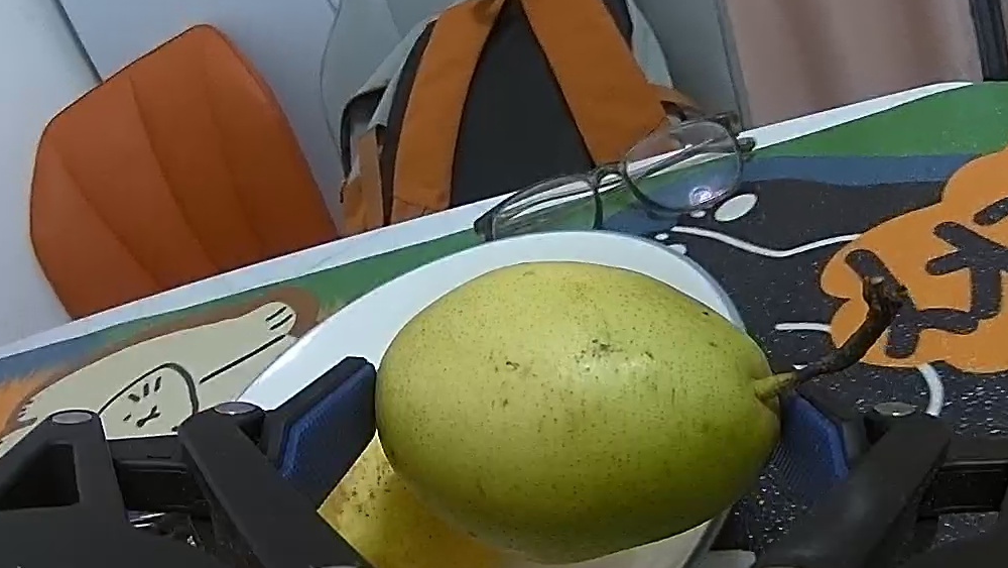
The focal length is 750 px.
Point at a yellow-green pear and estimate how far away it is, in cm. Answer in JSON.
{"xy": [572, 412], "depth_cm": 10.9}
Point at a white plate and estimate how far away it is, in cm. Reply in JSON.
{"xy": [365, 325], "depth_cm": 29.8}
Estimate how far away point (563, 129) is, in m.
0.630
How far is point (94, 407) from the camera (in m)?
0.412
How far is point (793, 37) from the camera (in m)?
1.409
